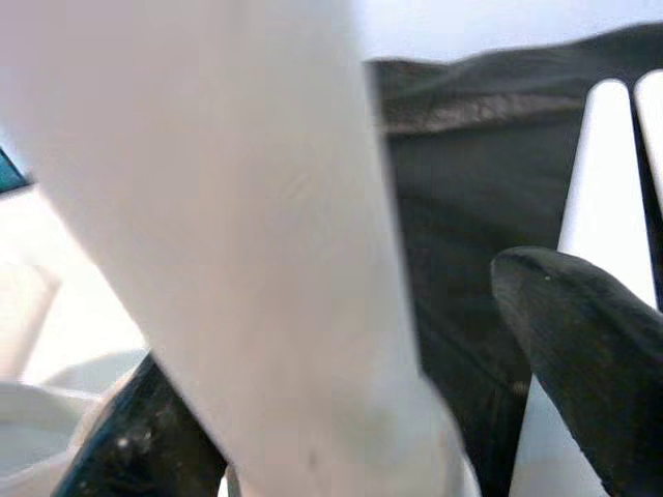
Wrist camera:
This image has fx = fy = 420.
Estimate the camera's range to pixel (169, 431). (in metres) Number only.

0.062

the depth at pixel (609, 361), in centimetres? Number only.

6.3

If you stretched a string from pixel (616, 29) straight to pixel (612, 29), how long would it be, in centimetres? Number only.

0.3

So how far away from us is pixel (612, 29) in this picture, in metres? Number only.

0.390

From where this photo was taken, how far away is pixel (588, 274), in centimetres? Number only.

7.2

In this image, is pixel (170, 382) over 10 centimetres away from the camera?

No.

